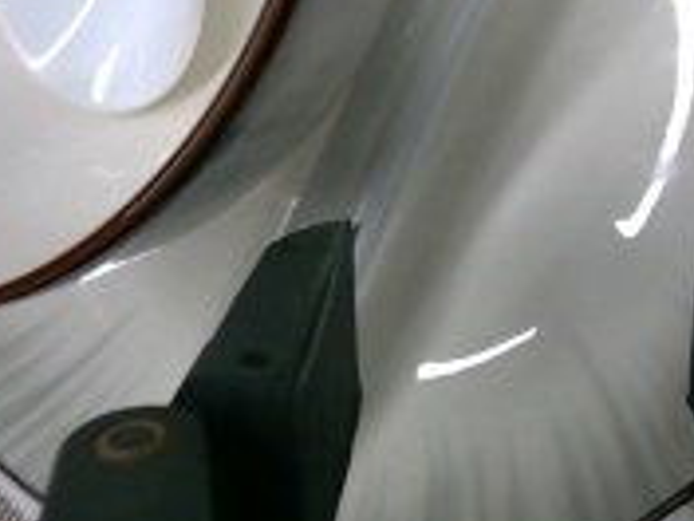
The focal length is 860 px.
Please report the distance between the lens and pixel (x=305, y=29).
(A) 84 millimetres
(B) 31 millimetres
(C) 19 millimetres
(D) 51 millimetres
(A) 84 millimetres

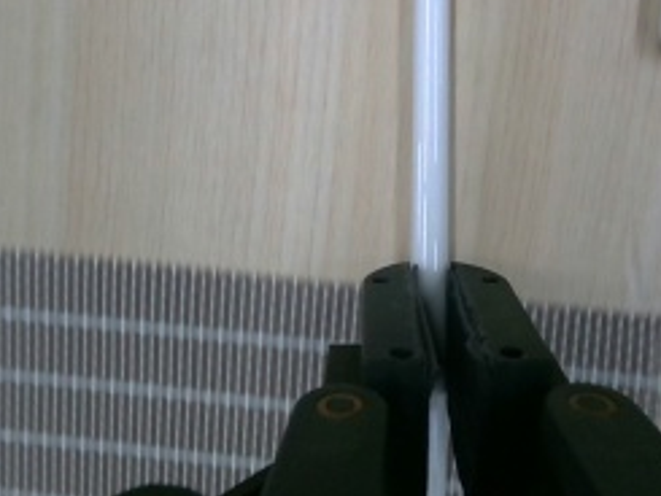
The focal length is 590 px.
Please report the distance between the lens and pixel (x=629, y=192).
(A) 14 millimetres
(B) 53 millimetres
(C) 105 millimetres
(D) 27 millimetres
(C) 105 millimetres

